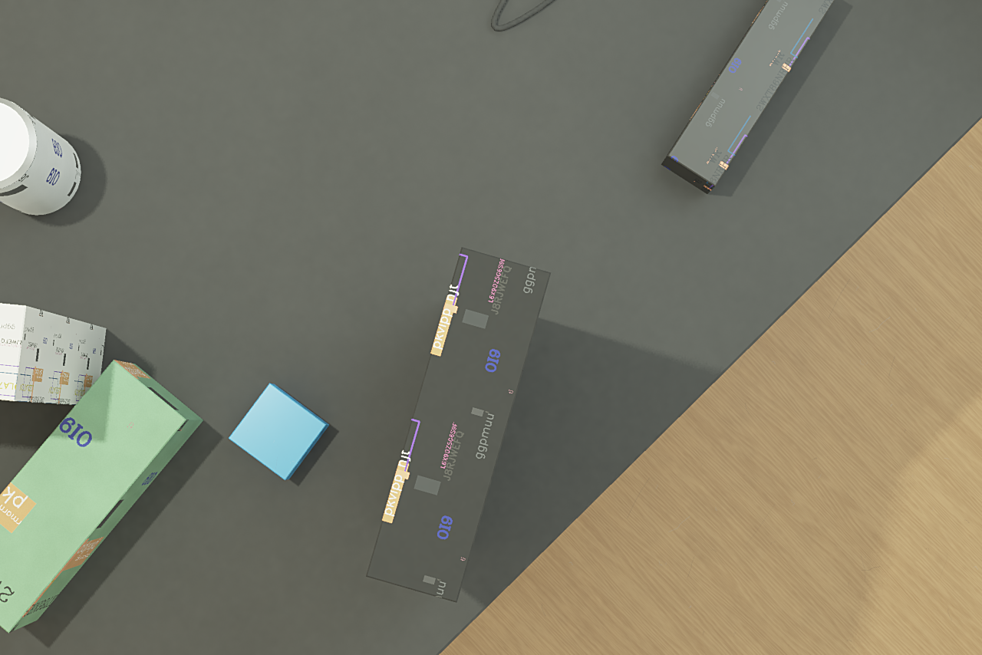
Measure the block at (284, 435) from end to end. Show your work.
True size ≈ 5.4 cm
Endpoints: (249, 409), (307, 452)
Size in the image = √((307 − 249)² + (452 − 409)²) = 72 px
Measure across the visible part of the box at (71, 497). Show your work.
True size ≈ 8.2 cm
Endpoints: (28, 462), (111, 530)
Size in the image = √((111 − 28)² + (530 − 462)²) = 107 px
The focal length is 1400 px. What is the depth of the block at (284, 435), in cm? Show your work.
Distance from the camera = focal length × true size / size in the image = 1400 × 5.4 / 72 = 105.0 cm
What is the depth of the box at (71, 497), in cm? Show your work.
Distance from the camera = focal length × true size / size in the image = 1400 × 8.2 / 107 = 107.3 cm
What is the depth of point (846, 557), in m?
1.73
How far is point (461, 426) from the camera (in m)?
0.79
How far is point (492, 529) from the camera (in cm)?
108.2
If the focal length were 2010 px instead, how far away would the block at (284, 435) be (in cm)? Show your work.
Distance from the camera = focal length × true size / size in the image = 2010 × 5.4 / 72 = 150.8 cm
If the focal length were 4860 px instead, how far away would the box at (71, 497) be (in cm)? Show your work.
Distance from the camera = focal length × true size / size in the image = 4860 × 8.2 / 107 = 372.4 cm
